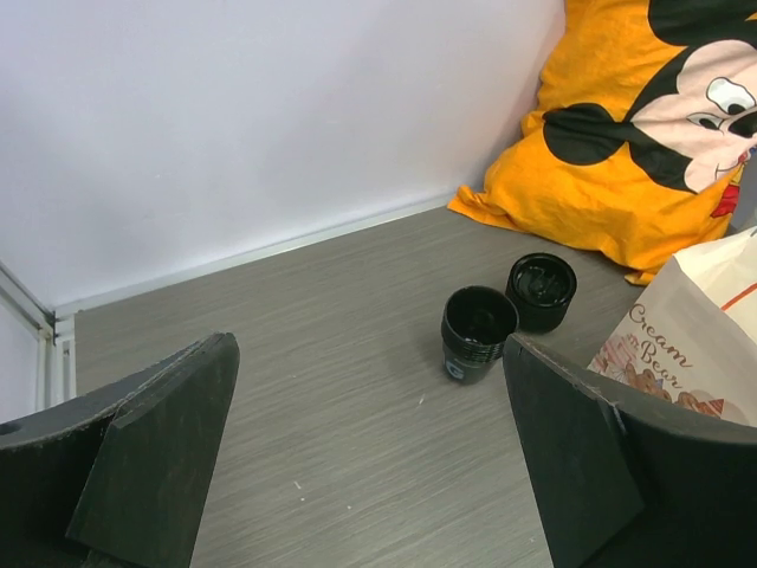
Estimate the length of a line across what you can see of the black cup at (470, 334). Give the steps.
Physical span ≈ 12.8 cm
Opposite edges: (449, 374), (495, 290)
Span in the image = sqrt((495 - 449)^2 + (374 - 290)^2) = 96 px
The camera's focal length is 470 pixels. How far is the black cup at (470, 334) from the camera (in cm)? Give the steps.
Distance from the camera = focal length * physical span / span in the image = 470 * 12.8 / 96 = 62.7 cm
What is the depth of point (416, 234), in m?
0.811
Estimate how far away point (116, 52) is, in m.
0.517
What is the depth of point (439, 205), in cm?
85.9
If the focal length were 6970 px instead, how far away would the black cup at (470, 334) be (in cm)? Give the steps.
Distance from the camera = focal length * physical span / span in the image = 6970 * 12.8 / 96 = 929.3 cm
